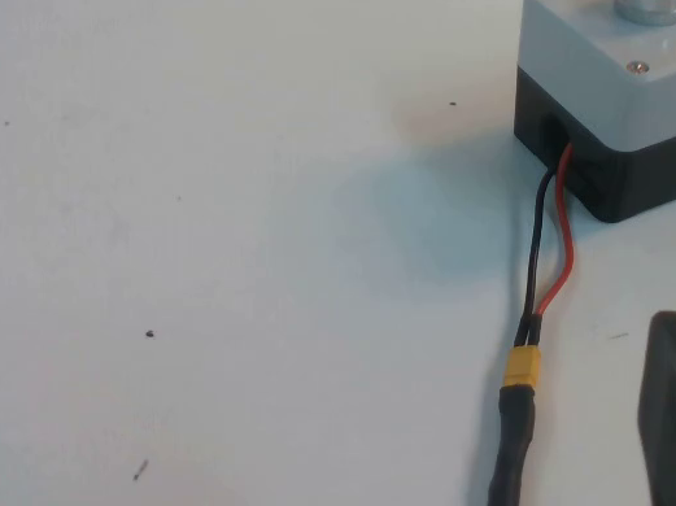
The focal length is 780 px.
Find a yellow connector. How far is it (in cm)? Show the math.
Position in the image: (522, 371)
Endpoints: (507, 365), (539, 366)
Apparent span = √((539 - 507)² + (366 - 365)²) = 32 px
Actual span ≈ 1.0 cm
Distance = focal length × actual span / apparent span = 780 × 1.0 / 32 = 24.4 cm
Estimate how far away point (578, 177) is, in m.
0.308
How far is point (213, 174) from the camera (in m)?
0.337
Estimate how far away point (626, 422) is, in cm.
24.2
